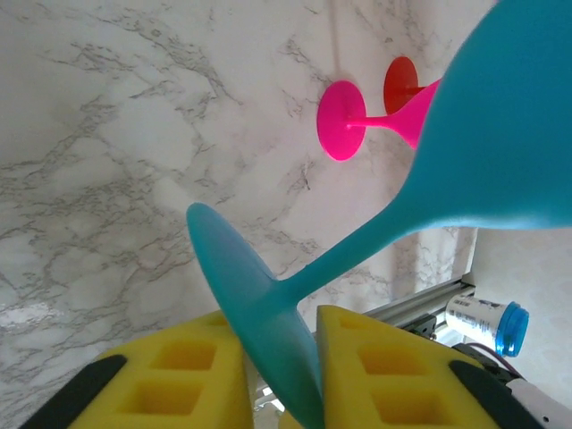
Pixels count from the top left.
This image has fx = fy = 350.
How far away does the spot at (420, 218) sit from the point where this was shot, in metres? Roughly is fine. 0.09 m from the camera.
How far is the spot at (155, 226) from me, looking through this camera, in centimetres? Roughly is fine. That's 22 cm.
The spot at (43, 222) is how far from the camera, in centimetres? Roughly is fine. Maybe 18 cm.
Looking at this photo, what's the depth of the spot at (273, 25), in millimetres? Roughly 260 mm.
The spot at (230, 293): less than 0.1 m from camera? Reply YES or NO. YES
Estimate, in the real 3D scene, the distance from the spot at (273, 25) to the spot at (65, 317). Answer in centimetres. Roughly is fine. Straight line: 24 cm.
